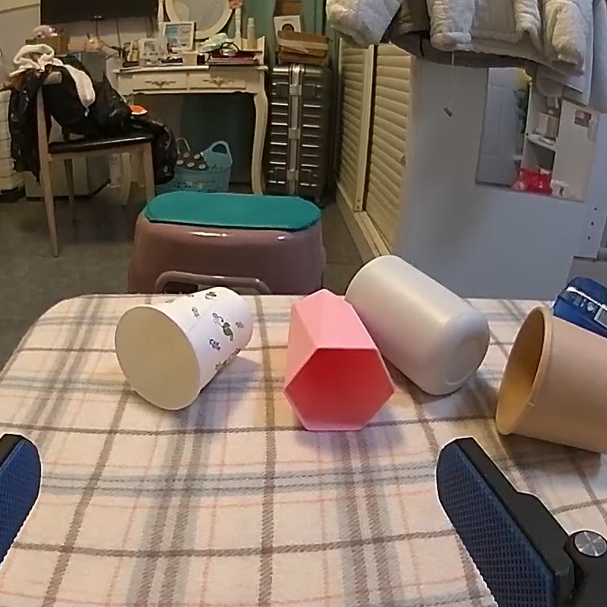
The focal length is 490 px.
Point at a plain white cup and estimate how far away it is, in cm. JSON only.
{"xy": [174, 344], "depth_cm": 29.6}
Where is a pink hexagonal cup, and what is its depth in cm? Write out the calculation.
Position in the image: (336, 373)
Endpoints: (284, 388), (373, 342)
Size in pixels = √((373 − 284)² + (388 − 342)²) = 100 px
Real size ≈ 6.0 cm
Depth = focal length × real size / size in pixels = 490 × 6.0 / 100 = 29.4 cm
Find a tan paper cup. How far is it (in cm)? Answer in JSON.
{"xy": [573, 387], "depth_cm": 23.5}
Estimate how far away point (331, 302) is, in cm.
34.4
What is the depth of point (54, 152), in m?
1.698
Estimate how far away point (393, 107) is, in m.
1.605
